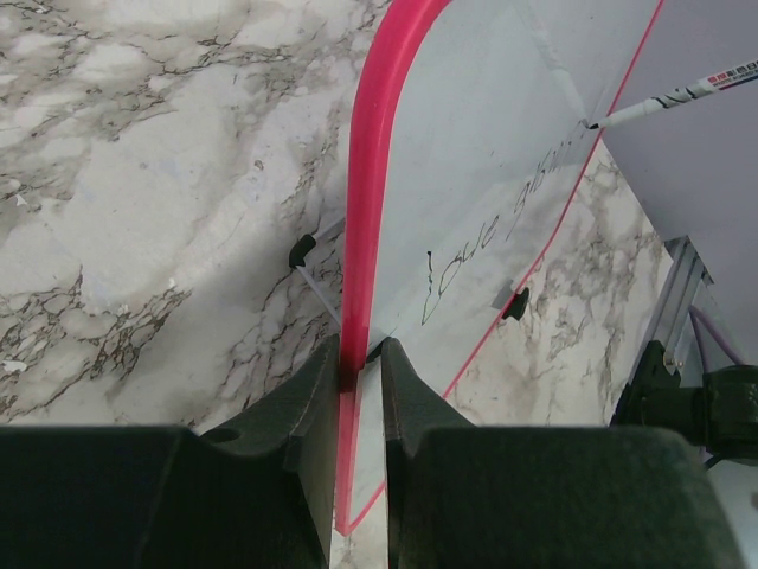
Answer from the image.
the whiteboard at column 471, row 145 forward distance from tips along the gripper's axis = 1.3 inches.
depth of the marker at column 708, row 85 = 10.0 inches.
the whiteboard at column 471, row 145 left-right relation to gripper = Right.
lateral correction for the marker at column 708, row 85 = Right.
